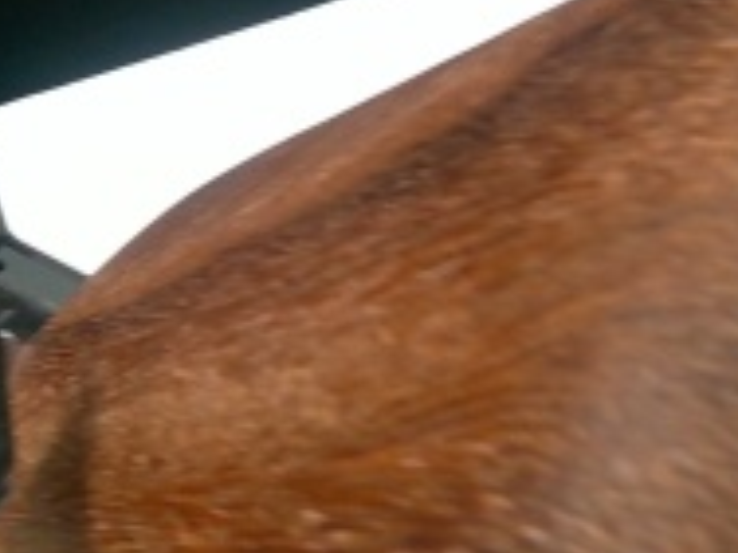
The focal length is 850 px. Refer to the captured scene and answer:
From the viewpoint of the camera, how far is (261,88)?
0.41m

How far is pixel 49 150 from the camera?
15.56 inches

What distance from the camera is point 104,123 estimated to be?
40.5cm

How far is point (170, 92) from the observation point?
417 millimetres

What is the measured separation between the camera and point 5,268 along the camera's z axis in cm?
16.5

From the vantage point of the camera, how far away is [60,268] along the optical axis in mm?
166

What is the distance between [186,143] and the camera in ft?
1.27

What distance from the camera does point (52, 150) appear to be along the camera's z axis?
15.55 inches

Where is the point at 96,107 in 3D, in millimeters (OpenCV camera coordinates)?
(-136, -84, 414)

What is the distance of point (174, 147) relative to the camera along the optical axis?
38.7 cm
